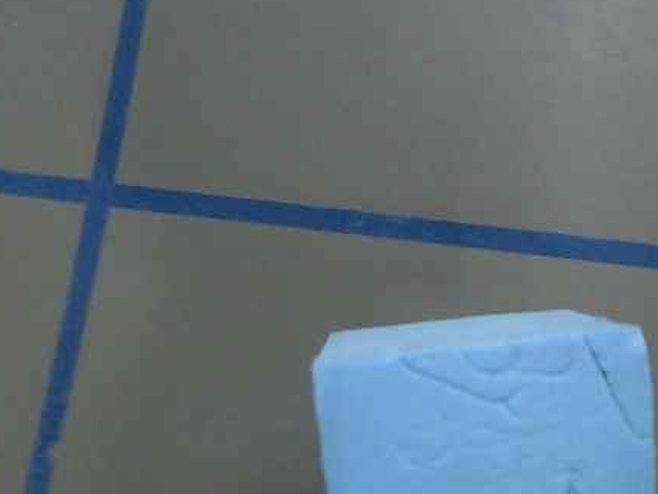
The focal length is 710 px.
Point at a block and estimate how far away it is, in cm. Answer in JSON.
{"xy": [489, 428], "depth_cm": 14.2}
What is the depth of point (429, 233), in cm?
28.8
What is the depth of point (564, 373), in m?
0.14
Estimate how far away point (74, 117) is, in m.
0.29
